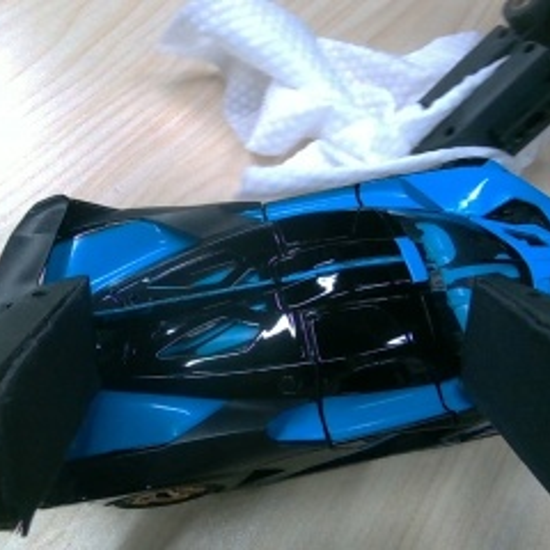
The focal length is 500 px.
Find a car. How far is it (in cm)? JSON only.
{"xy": [280, 308], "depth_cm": 9.8}
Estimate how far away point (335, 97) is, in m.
0.155
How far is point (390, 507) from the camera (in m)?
0.109
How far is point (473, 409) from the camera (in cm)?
9.6
